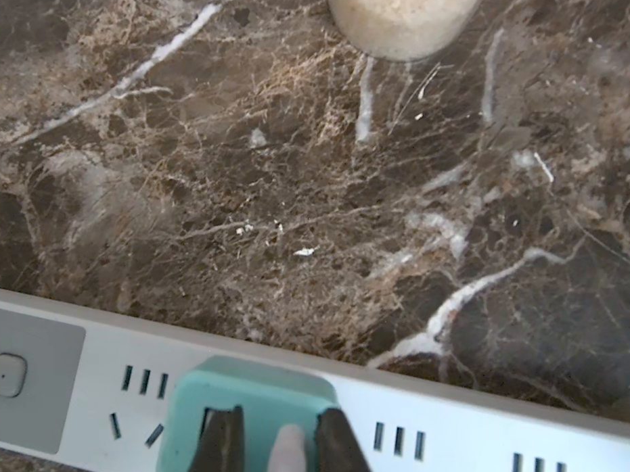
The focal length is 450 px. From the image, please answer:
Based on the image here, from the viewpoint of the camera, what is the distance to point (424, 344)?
0.187m

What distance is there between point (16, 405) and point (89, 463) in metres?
0.031

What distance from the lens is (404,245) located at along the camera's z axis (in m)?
0.190

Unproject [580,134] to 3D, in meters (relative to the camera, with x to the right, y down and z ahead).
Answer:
(0.109, -0.041, 0.194)

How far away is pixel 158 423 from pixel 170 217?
0.074m

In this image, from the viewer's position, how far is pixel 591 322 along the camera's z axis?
188 mm

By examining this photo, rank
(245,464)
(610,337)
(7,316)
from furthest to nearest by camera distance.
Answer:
(610,337)
(7,316)
(245,464)

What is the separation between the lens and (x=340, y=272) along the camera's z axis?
0.619 ft

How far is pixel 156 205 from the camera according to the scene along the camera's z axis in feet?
0.624

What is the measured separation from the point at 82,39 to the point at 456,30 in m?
0.168

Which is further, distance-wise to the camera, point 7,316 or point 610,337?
point 610,337

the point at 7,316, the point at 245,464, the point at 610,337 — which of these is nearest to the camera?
the point at 245,464

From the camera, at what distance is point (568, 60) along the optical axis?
197 mm

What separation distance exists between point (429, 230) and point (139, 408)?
12.4 cm

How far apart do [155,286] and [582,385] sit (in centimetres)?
16.8

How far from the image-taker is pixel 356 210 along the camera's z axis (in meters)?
0.191

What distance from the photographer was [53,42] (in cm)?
19.6

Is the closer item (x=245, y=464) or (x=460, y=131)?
(x=245, y=464)

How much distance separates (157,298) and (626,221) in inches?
7.50

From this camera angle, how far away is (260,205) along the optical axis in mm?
191

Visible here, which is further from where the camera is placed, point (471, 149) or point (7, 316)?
point (471, 149)

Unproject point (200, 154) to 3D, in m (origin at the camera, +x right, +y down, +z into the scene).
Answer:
(-0.051, -0.034, 0.192)

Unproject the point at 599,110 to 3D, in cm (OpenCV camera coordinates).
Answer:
(11.7, -5.0, 19.5)
